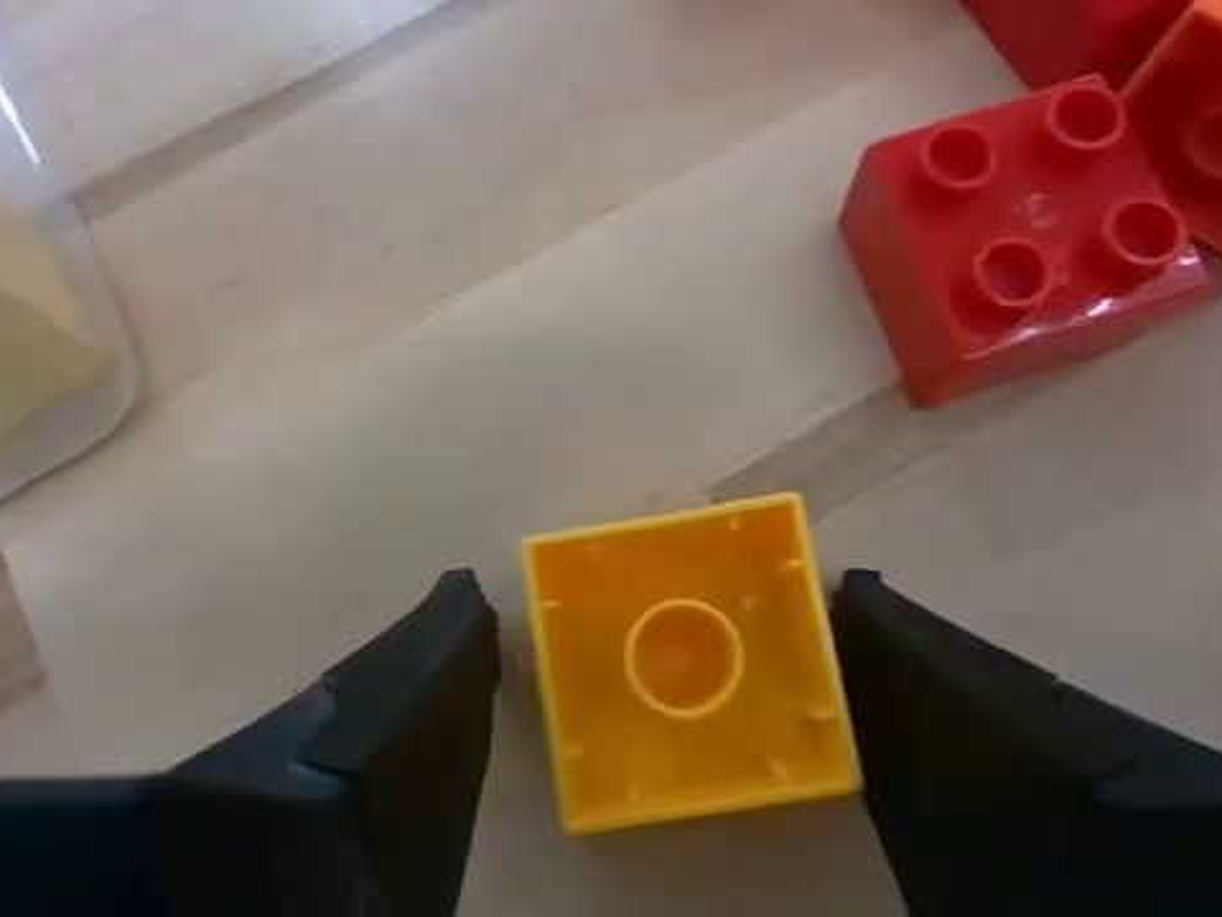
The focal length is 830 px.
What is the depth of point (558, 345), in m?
0.121
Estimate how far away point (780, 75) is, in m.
0.127
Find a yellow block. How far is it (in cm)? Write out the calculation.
Position in the image: (688, 661)
Opposite edges: (667, 515), (713, 812)
Apparent size = √((713 − 667)² + (812 − 515)²) = 301 px
Actual size ≈ 3.1 cm
Distance from the camera = focal length × actual size / apparent size = 830 × 3.1 / 301 = 8.5 cm
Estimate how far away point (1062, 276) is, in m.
0.096
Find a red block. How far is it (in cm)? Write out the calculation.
Position in the image: (1022, 250)
Opposite edges: (977, 112), (1060, 363)
Apparent size = √((1060 − 977)² + (363 − 112)²) = 264 px
Actual size ≈ 3.3 cm
Distance from the camera = focal length × actual size / apparent size = 830 × 3.3 / 264 = 10.4 cm
